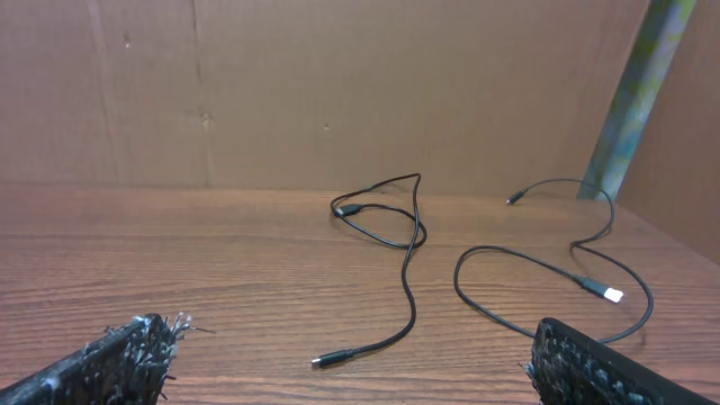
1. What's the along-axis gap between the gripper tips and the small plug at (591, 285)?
275 mm
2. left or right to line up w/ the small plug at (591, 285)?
Right
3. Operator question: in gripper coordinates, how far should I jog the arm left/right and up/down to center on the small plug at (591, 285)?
Right by 273 mm, down by 195 mm
